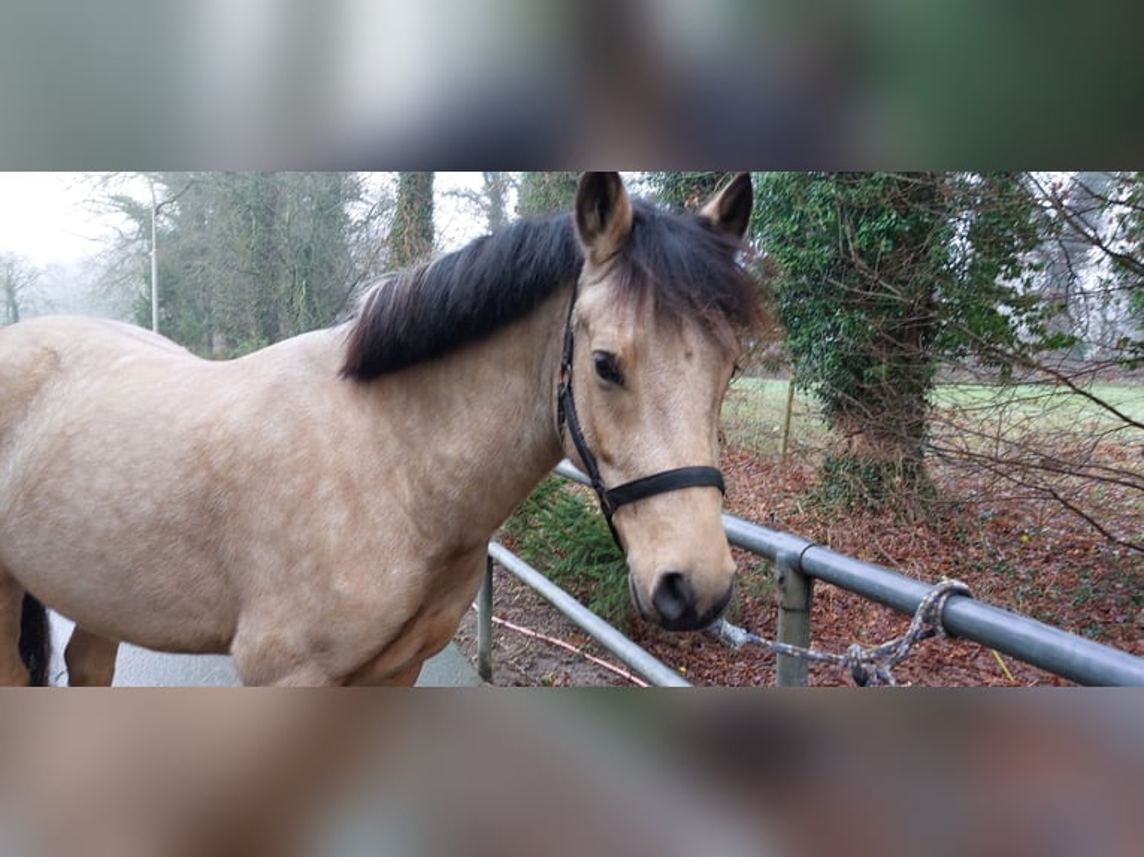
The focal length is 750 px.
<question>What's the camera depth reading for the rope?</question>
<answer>1.061 m</answer>
